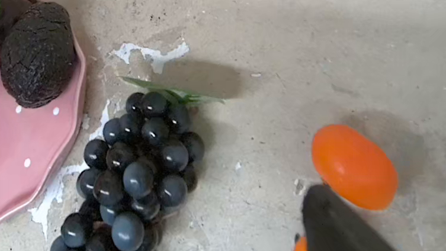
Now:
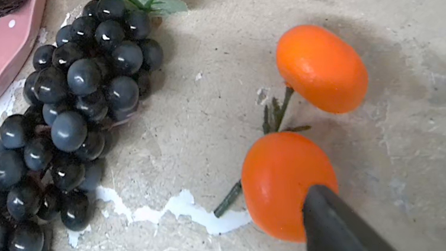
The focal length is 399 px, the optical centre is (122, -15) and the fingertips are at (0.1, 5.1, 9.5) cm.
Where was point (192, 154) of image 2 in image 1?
[238, 243]
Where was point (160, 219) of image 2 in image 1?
out of view
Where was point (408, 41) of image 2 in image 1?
[430, 134]
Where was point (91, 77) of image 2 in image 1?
[145, 180]
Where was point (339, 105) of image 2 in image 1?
[372, 202]
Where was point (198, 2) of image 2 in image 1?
[231, 91]
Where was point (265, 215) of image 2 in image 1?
out of view
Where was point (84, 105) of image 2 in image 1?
[140, 205]
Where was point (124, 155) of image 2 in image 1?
[174, 245]
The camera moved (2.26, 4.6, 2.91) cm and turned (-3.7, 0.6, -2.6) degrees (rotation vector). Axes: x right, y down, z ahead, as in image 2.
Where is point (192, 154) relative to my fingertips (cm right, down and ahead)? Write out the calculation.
Same point in image 1: (238, 243)
Lens distortion: small, but non-square pixels can throw off triangulation
Depth ≈ 22.6 cm
Right of the camera ≈ 4.0 cm
Down from the camera ≈ 8.9 cm
Offset = (right, down, depth) - fingertips = (4.0, 8.9, 22.6) - (0.1, 5.1, 9.5) = (3.9, 3.8, 13.1) cm
Would closing now pinch that exact spot? no
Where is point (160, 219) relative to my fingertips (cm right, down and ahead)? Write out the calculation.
Same point in image 1: out of view, so can't triangulate
Depth ≈ 21.8 cm
Right of the camera ≈ 2.0 cm
Down from the camera ≈ 11.9 cm
Offset = (right, down, depth) - fingertips = (2.0, 11.9, 21.8) - (0.1, 5.1, 9.5) = (1.9, 6.8, 12.3) cm
Would closing now pinch that exact spot? no
